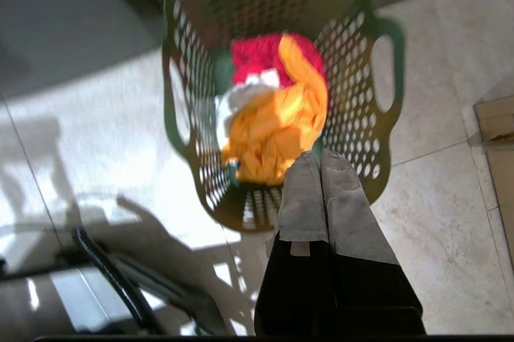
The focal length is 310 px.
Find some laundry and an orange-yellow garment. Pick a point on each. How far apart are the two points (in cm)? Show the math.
Laundry: pixel (255, 51), depth: about 61.9 cm
Orange-yellow garment: pixel (278, 124), depth: about 57.3 cm
Offset in the image plane: about 16.1 cm
Depth offset = 61.9 - 57.3 = 4.6 cm
Total distance = sqrt(offset in the image plane^2 + depth offset^2) = sqrt(16.1^2 + 4.6^2) = 16.7 cm
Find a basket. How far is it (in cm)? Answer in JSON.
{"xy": [206, 23], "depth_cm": 53.7}
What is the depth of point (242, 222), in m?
0.455
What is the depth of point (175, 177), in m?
0.714
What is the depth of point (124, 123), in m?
0.697
